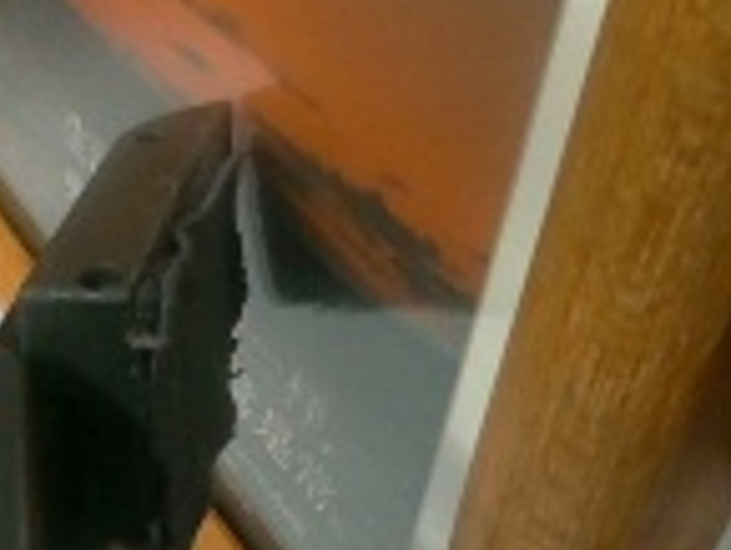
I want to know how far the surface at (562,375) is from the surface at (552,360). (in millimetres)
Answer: 1 millimetre
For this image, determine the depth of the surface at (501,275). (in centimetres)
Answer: 7.3 centimetres
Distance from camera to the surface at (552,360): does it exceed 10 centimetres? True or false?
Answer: False
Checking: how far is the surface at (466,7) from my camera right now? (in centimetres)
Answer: 6.7 centimetres
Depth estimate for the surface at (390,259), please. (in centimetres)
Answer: 8.2 centimetres
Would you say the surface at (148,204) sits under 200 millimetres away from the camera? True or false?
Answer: True
